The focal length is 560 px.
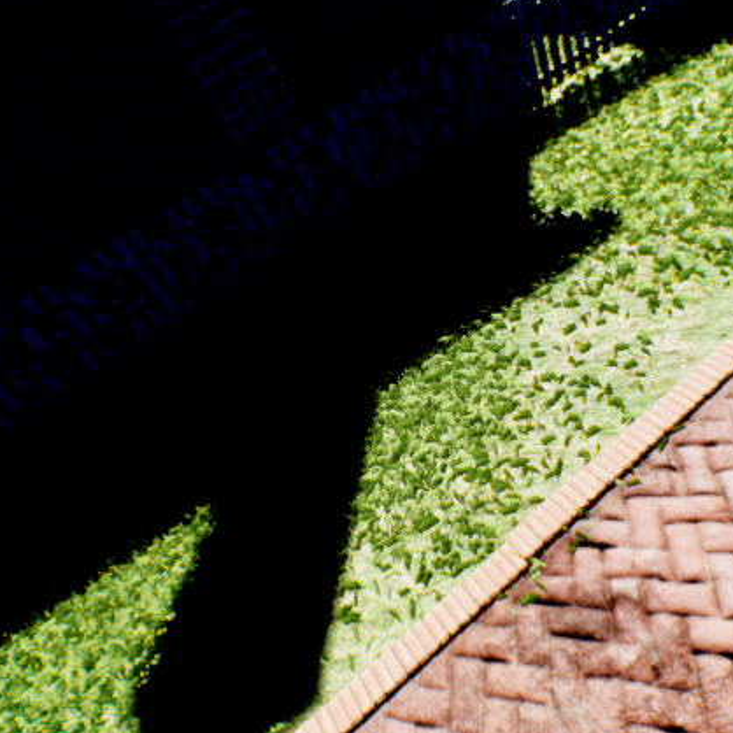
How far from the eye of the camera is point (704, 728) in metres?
2.30

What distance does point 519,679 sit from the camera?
2.74 metres

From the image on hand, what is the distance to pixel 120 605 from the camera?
3996mm

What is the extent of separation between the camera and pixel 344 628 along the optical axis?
331cm

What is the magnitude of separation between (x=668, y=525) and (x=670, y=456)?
17.7 inches

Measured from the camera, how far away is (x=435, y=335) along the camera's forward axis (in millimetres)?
4694

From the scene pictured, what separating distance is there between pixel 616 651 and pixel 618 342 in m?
2.15

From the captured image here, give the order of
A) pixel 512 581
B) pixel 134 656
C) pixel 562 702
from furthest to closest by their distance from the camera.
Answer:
1. pixel 134 656
2. pixel 512 581
3. pixel 562 702

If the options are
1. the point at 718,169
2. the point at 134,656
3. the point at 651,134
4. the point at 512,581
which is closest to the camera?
the point at 512,581

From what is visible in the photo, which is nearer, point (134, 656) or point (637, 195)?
point (134, 656)

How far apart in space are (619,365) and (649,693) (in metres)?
2.09

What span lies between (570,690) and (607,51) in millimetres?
7797

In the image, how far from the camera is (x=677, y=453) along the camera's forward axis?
3.19 metres

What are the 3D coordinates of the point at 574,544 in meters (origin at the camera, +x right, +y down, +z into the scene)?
(1.16, 0.98, 3.04)

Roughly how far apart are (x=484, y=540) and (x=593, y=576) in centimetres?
64

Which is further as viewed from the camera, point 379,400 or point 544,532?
point 379,400

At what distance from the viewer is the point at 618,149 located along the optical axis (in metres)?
5.62

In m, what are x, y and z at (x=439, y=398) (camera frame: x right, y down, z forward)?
(0.56, 0.24, 4.16)

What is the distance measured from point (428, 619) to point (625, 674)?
1005 mm

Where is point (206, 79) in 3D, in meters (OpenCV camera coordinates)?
(-2.27, -4.12, 8.18)

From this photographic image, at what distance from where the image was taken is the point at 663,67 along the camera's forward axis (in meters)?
6.83

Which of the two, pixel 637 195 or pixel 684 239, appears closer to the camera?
pixel 684 239

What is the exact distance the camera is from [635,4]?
7151 millimetres
